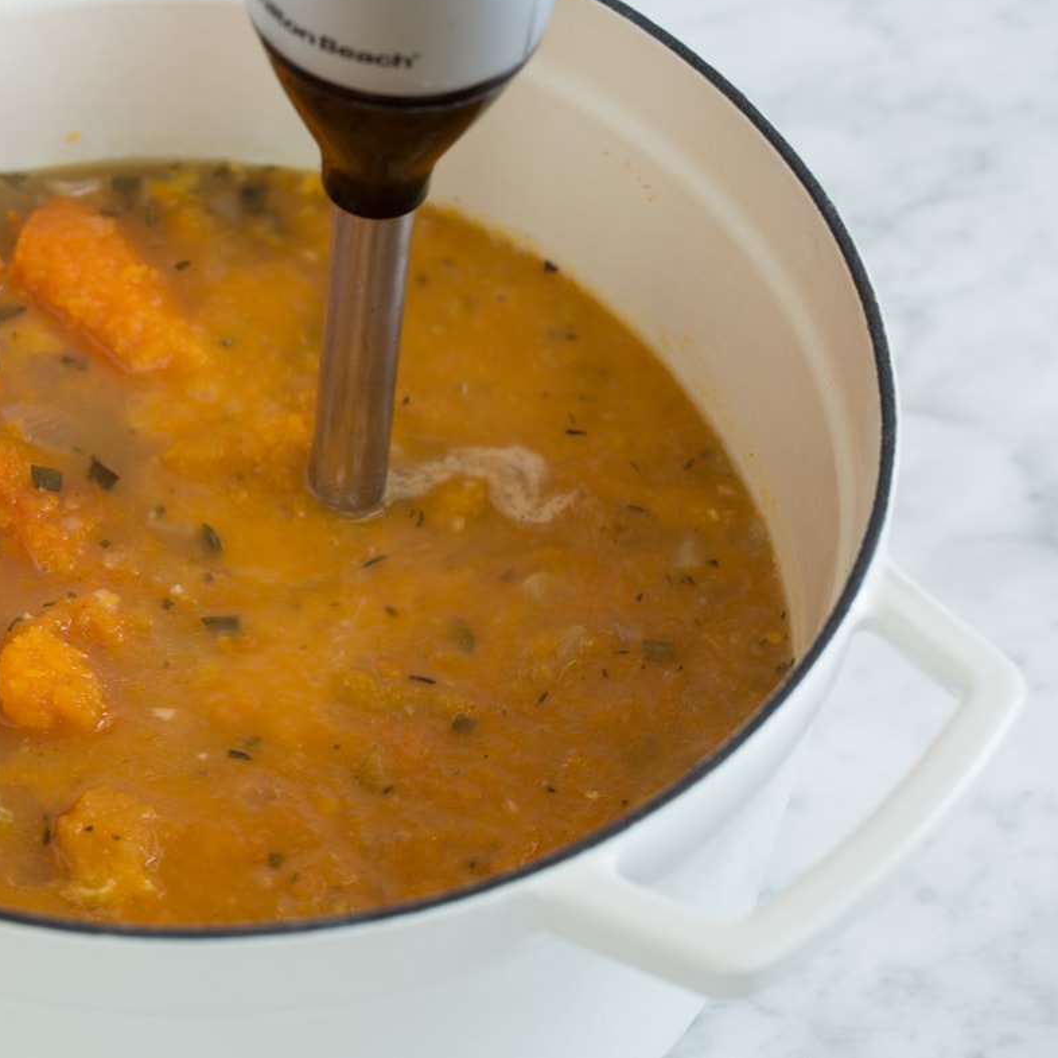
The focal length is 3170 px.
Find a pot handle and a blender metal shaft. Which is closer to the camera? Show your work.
Pot handle: at (852, 860), depth ≈ 50.5 cm
Blender metal shaft: at (360, 361), depth ≈ 61.7 cm
Comparison: 50.5 < 61.7
Closer: pot handle
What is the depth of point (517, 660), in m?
0.61
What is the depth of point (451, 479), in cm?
65.0
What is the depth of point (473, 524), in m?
0.64
